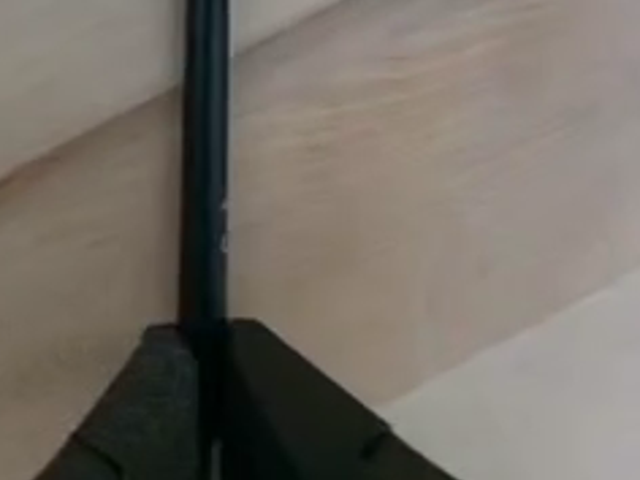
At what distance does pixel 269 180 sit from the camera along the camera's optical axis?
0.100 meters

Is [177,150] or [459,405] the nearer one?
[177,150]

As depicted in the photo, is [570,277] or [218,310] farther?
[570,277]

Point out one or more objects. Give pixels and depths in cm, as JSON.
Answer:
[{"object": "thin black brush", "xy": [204, 33], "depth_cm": 9.3}]

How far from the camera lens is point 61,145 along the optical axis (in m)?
0.090

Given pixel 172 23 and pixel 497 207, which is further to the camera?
pixel 497 207

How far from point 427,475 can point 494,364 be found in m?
0.047

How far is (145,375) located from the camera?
88 mm

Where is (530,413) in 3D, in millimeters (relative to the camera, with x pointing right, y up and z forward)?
(25, -22, 121)

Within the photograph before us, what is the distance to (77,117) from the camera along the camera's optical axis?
0.295ft

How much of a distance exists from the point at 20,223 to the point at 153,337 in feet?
0.065

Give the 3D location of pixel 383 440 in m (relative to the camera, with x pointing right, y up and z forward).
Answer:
(0.005, -0.017, 0.078)

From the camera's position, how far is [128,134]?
0.303ft

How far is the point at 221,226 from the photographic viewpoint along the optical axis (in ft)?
0.320

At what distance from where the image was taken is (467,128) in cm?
11.0

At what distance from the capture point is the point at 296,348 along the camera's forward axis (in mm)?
106
